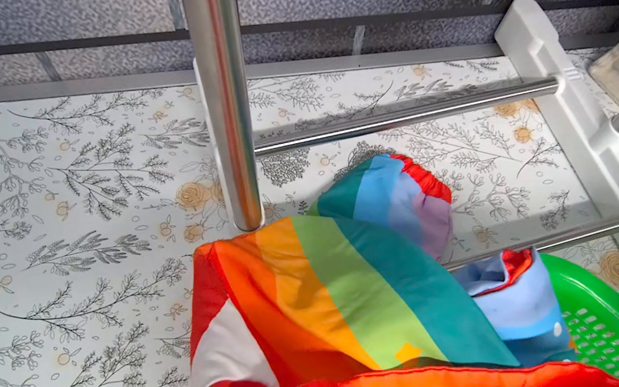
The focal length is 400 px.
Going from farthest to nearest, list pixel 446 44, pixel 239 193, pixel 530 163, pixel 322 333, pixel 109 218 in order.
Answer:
pixel 446 44, pixel 530 163, pixel 109 218, pixel 239 193, pixel 322 333

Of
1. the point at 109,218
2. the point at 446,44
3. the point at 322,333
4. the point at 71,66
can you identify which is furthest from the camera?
the point at 446,44

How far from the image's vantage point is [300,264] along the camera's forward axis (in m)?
0.27

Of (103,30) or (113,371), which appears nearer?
(113,371)

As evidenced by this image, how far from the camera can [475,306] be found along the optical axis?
0.756 feet

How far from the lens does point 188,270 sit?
36.9cm

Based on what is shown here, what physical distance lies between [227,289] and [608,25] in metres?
0.61

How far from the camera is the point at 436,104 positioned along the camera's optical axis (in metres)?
0.43

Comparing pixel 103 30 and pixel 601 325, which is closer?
pixel 601 325

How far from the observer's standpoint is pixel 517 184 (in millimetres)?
434

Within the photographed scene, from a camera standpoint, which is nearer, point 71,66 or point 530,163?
point 530,163

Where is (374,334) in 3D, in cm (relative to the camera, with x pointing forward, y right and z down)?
(23.5, 3.9, 8.0)

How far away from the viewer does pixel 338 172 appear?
0.43 meters

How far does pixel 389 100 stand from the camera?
1.564 ft

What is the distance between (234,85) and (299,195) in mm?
219

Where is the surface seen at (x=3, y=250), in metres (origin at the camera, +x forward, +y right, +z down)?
(0.367, -0.280, 0.050)

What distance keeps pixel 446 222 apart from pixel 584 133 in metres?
0.18

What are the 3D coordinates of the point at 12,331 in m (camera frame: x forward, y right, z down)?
(0.333, -0.253, 0.111)

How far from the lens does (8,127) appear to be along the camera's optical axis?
1.405ft

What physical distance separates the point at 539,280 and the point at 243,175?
19.3 centimetres

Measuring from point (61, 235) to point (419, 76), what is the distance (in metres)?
0.41

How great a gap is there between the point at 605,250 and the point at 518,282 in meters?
0.24

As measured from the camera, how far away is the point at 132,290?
1.169ft
